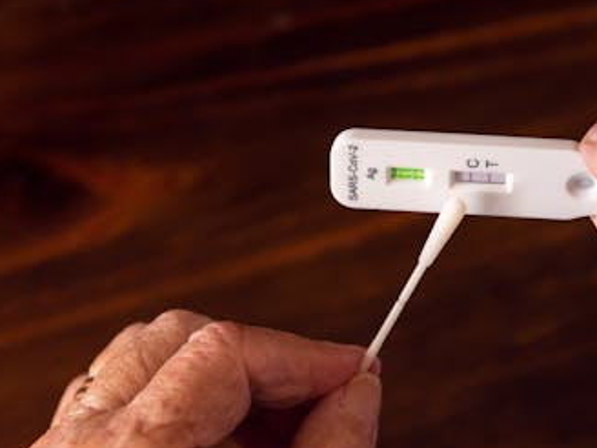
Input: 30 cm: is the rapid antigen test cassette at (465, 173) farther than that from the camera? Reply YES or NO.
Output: YES
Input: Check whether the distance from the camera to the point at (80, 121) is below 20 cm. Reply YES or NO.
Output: NO
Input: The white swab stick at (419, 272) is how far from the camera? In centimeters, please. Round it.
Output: 45
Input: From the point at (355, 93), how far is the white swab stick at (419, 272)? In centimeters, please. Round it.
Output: 8
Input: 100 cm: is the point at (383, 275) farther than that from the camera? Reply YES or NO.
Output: NO
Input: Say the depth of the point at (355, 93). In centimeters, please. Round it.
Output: 51
